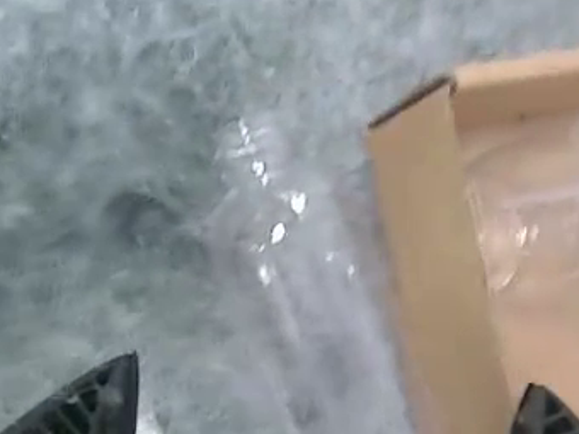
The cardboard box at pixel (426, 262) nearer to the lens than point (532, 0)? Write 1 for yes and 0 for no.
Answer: 1
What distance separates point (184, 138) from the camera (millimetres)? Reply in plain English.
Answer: Looking through the camera, point (184, 138) is about 219 millimetres away.
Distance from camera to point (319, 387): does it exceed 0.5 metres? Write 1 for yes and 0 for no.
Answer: 0
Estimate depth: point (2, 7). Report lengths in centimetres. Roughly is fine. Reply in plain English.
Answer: The distance from the camera to point (2, 7) is 21 centimetres.
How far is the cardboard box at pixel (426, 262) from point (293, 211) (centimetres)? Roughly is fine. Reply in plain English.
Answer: Between the cardboard box at pixel (426, 262) and point (293, 211), the distance is 4 centimetres.
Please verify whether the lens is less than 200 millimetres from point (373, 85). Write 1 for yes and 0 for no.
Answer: 0
